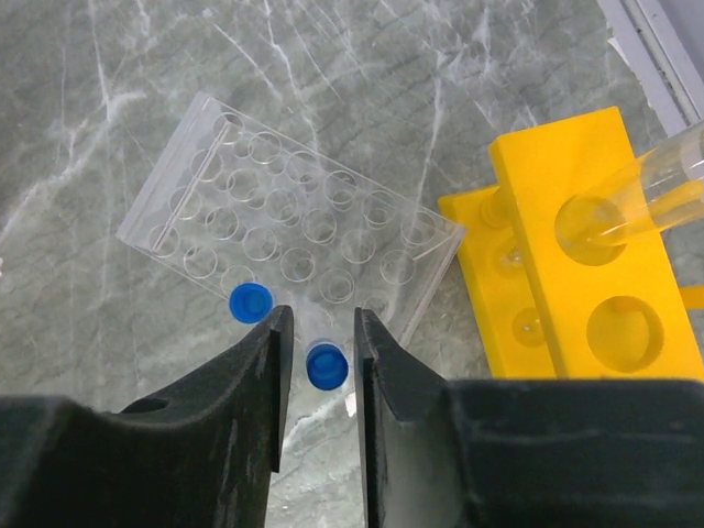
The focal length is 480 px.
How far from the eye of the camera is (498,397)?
1.37 inches

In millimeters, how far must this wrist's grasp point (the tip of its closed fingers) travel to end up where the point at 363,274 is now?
86

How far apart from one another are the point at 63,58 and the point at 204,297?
0.152m

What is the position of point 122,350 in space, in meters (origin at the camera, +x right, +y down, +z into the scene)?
(-0.114, 0.043, 0.233)

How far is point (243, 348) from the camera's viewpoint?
4.36 inches

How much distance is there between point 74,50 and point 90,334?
153 millimetres

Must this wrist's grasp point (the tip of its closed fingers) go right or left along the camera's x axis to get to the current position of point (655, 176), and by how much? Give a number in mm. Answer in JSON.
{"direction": "right", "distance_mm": 73}

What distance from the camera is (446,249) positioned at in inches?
9.22

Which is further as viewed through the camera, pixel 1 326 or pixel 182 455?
pixel 1 326

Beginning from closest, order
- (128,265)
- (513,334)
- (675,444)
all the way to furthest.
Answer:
(675,444), (513,334), (128,265)

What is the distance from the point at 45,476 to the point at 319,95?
235 mm

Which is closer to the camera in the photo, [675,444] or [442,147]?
[675,444]

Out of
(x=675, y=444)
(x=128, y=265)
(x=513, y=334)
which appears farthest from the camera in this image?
(x=128, y=265)

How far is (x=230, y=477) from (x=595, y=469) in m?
0.057

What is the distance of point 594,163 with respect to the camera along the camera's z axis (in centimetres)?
14.4

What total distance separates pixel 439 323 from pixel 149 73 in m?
0.199

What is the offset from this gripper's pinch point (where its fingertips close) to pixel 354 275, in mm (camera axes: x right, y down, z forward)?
(10, -12, 84)

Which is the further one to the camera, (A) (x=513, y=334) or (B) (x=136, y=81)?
(B) (x=136, y=81)

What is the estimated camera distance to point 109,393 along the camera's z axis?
0.231 metres

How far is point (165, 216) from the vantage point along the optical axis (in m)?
0.239

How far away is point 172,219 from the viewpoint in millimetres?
239

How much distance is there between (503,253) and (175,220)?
0.525 ft

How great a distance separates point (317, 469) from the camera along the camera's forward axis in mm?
225

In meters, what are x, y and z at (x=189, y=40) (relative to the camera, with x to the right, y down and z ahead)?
(-0.086, -0.119, 0.250)

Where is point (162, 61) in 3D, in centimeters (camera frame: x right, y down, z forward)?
(-10.1, -10.8, 24.9)

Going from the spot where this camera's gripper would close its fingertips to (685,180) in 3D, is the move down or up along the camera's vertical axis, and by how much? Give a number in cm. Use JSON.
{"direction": "up", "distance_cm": 3.4}

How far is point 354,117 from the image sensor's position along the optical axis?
0.243 m
